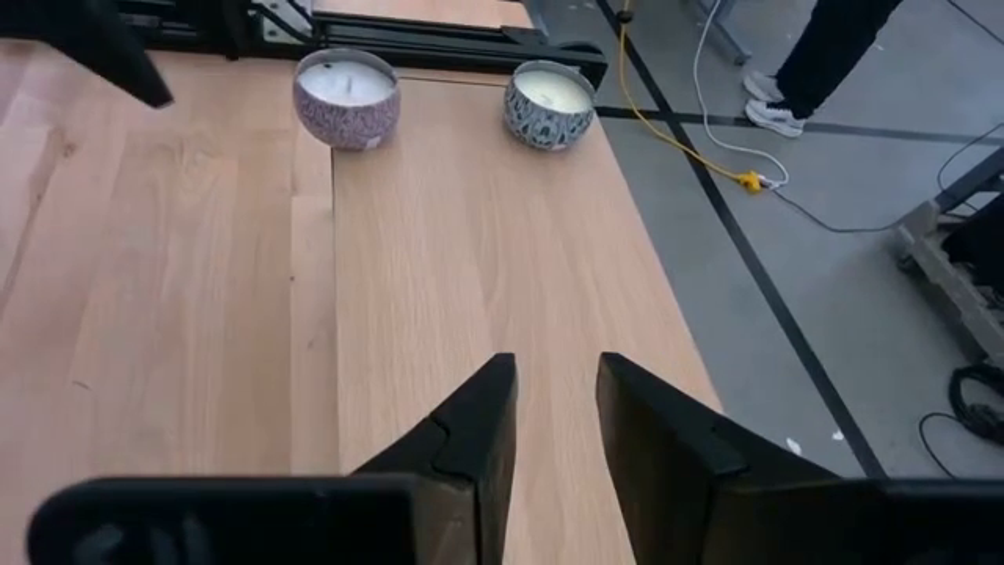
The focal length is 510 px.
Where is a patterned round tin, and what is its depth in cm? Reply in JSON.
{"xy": [353, 127], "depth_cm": 30.0}
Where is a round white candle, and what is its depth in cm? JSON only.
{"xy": [347, 83], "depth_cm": 30.0}
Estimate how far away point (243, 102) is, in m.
0.527
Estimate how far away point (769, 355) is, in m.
1.621
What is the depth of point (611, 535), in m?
0.221
